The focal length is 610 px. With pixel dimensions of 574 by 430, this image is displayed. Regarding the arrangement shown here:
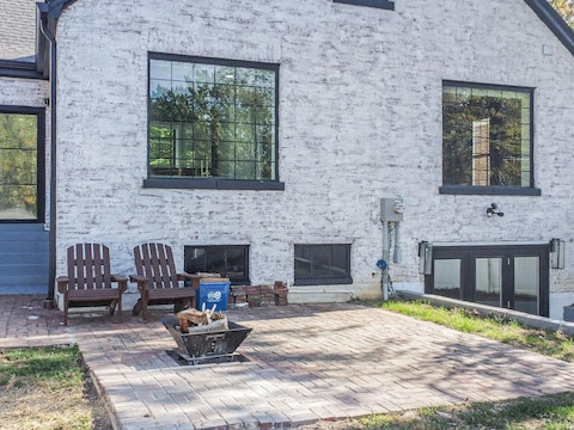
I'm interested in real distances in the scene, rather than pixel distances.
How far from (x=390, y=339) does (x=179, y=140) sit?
4.17 metres

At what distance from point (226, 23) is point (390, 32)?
9.23 feet

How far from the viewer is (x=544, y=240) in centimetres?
1121

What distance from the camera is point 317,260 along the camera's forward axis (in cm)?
956

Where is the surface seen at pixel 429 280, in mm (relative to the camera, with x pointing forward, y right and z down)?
(10382, 2406, 1101)

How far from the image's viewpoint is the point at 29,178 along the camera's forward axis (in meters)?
11.6

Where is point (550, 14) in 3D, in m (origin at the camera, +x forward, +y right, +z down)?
(11.12, 4.71, -3.58)

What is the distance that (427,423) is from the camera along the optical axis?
4046 millimetres

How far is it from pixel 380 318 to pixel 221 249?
251 centimetres

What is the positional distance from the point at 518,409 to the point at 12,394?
3.71 m

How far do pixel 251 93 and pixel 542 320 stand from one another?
5079 mm

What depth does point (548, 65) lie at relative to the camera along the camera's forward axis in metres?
11.3

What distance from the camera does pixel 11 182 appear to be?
37.6ft

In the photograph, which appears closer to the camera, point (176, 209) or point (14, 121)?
point (176, 209)

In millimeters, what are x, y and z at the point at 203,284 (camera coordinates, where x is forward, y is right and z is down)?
(7927, -1095, 921)

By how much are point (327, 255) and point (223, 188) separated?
2.04 m

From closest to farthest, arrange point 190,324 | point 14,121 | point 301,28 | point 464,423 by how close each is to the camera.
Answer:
1. point 464,423
2. point 190,324
3. point 301,28
4. point 14,121

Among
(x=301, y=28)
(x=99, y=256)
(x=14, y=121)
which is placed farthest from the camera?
(x=14, y=121)

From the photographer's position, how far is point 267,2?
918cm

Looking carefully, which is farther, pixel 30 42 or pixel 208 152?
pixel 30 42

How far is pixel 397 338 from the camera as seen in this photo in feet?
22.4

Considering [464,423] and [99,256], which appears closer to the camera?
[464,423]

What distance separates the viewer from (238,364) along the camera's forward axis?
17.4ft
